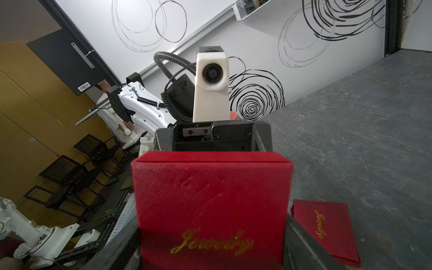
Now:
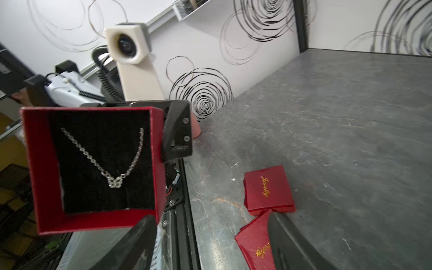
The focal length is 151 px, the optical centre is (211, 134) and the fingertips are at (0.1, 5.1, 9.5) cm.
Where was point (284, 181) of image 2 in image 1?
[347, 225]
